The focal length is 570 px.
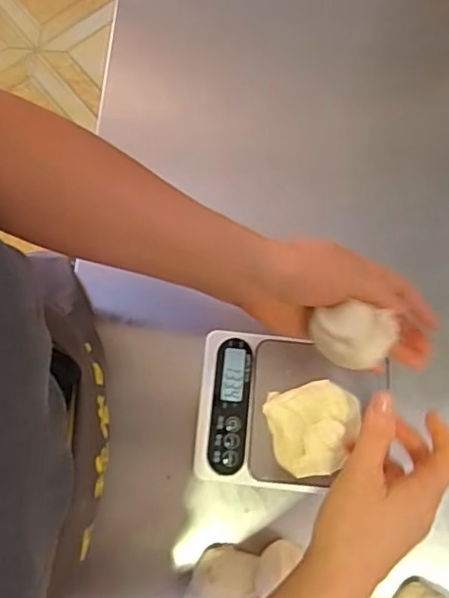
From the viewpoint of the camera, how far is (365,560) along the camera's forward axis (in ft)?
1.157

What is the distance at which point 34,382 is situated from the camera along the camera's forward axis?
0.270m

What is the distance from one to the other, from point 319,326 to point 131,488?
0.274 meters

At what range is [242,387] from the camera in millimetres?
531

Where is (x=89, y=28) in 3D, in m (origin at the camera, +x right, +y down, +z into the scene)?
(-0.362, -0.726, 1.422)

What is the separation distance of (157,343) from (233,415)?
0.631 ft

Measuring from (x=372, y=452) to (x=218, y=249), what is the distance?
16.3 cm

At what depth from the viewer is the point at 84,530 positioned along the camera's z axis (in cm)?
42.6

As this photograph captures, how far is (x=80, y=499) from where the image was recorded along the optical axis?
1.320 ft

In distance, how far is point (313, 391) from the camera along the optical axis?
19.50 inches

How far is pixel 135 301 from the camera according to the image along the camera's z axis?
0.769 m

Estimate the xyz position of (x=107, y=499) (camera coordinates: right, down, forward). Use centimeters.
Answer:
(-11.4, 18.8, 56.6)

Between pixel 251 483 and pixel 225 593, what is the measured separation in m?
0.086

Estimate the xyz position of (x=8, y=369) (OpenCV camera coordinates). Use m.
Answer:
(-0.096, 0.029, 0.253)

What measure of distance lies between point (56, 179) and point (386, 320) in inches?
9.75

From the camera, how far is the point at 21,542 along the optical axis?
25.3 cm

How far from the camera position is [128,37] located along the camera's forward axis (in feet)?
4.604
